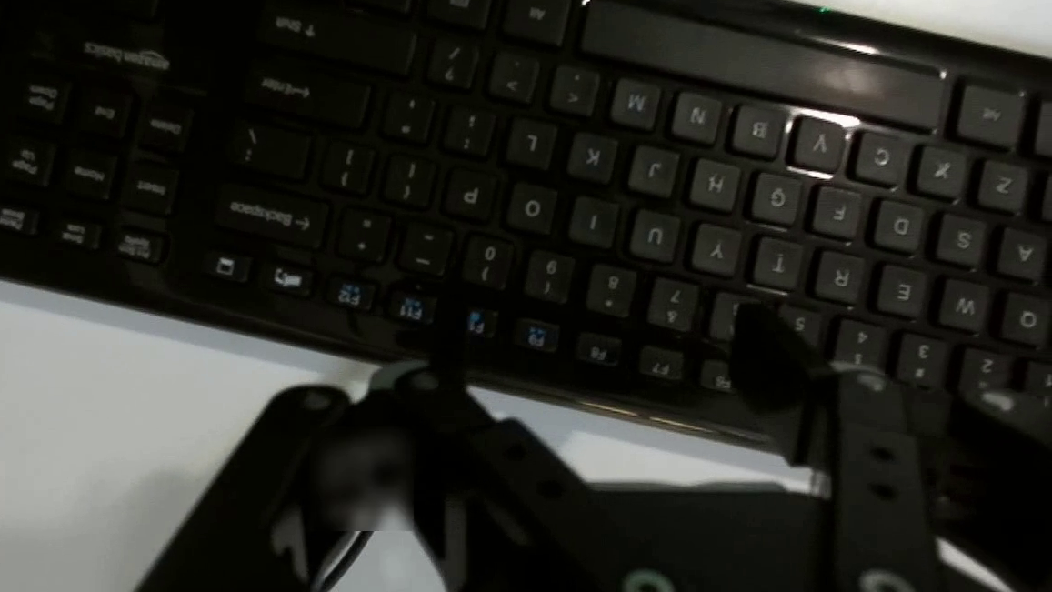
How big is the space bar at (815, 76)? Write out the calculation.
Actual size ≈ 11.1 cm
Endpoints: (586, 25), (946, 106)
Size in pixels = √((946 - 586)² + (106 - 25)²) = 369 px
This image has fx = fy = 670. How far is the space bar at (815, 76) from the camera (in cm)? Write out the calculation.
Distance = focal length · actual size / size in pixels = 670 · 11.1 / 369 = 20.2 cm
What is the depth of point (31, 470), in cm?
22.1
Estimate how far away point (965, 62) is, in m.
0.20
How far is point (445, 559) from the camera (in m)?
0.11
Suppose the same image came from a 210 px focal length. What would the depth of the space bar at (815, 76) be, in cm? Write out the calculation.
Distance = focal length · actual size / size in pixels = 210 · 11.1 / 369 = 6.3 cm
